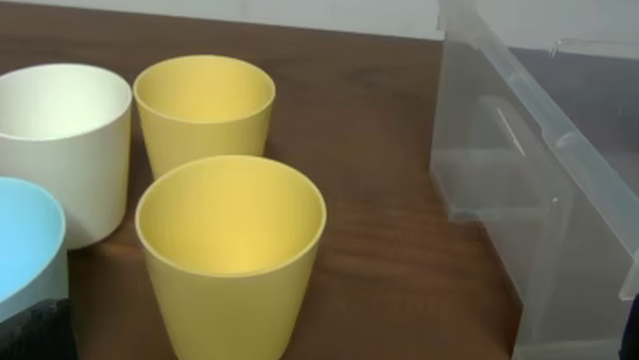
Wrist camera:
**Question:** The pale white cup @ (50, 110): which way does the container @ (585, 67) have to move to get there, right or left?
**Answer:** left

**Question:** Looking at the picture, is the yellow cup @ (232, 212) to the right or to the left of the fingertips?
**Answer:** left

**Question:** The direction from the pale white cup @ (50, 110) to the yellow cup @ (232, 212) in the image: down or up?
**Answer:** down

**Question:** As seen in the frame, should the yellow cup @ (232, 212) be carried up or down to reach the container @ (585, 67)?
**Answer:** up

